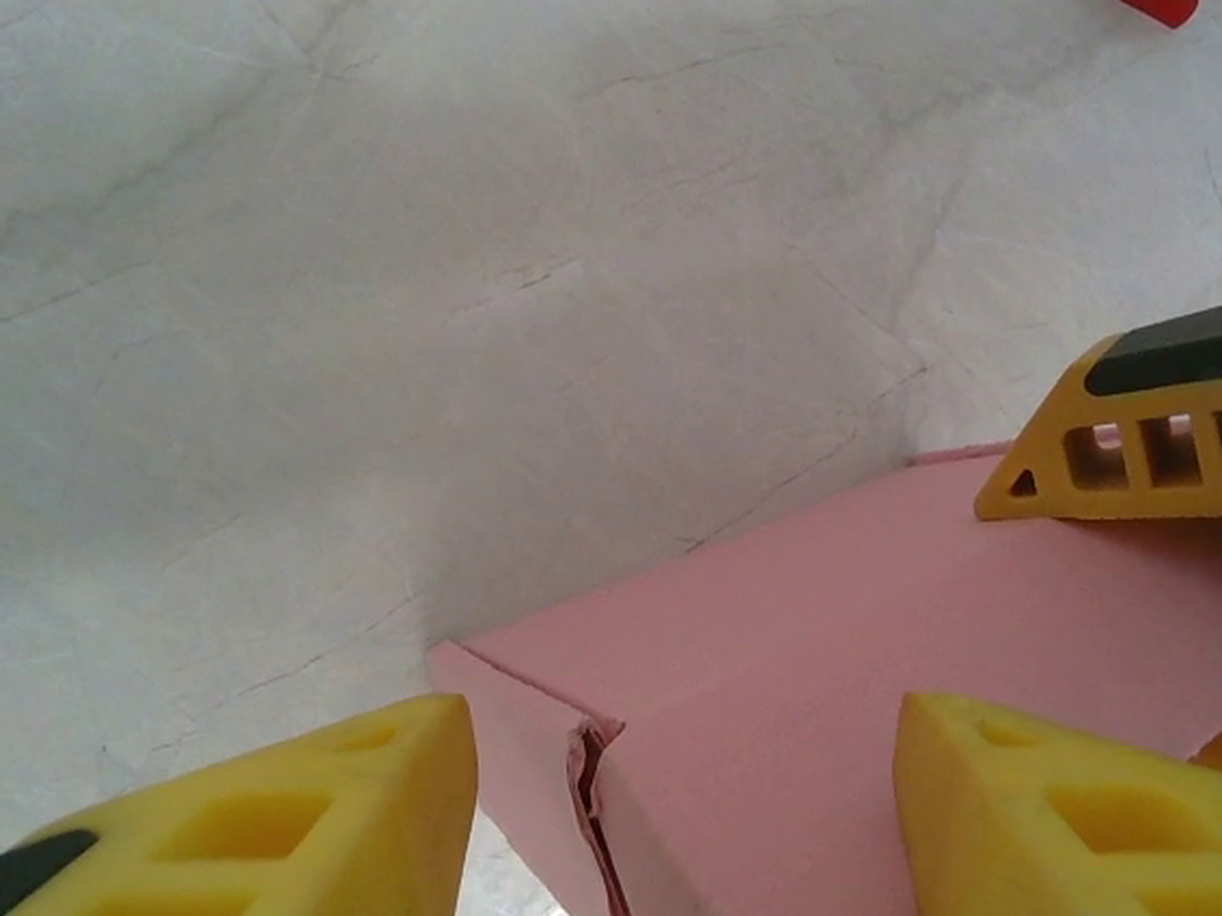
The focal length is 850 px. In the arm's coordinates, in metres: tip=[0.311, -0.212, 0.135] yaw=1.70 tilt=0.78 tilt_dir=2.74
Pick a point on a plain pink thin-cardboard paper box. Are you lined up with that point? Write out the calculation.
Plain pink thin-cardboard paper box: at (686, 725)
Where the gripper would land if lowered vertically: (607, 715)
Error right in the image ~ 0.008 m
Error up in the image ~ -0.001 m
Image right, in the arm's axes = (cos(yaw), sin(yaw)) = (cos(1.70), sin(1.70)) = (-0.129, 0.992)
Image up, in the arm's axes = (-sin(yaw), cos(yaw)) = (-0.992, -0.129)
Move = error right * image right + error up * image up = 0.008 * (-0.129, 0.992) + (-0.001) * (-0.992, -0.129) = (0.000, 0.008) m
Goal = tip + move = (0.311, -0.212) + (0.000, 0.008) = (0.311, -0.204) m
Distance to move = sqrt(0.000**2 + 0.008**2) = 0.008 m
Lined up (within 0.02 m)? 0.008 < 0.02, so yes
